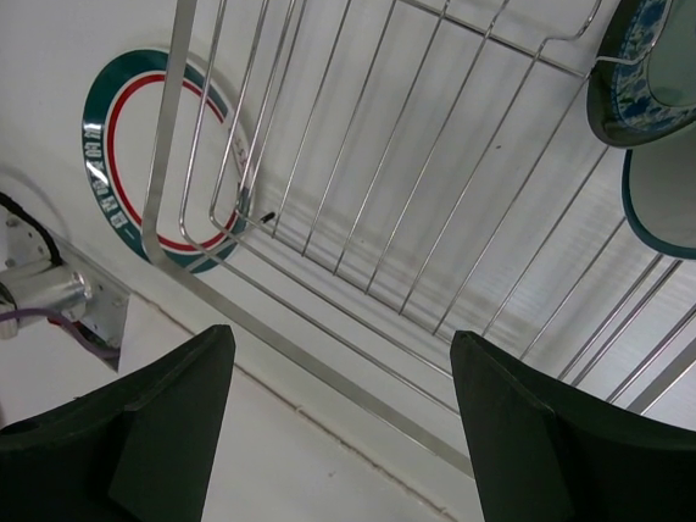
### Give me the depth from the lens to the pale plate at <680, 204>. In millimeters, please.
About 192 mm.

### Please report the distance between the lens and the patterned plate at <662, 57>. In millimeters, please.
About 223 mm.

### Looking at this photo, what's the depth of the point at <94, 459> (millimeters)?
About 68 mm.

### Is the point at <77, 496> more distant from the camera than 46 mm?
Yes.

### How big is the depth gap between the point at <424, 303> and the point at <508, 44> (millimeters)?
About 84 mm.

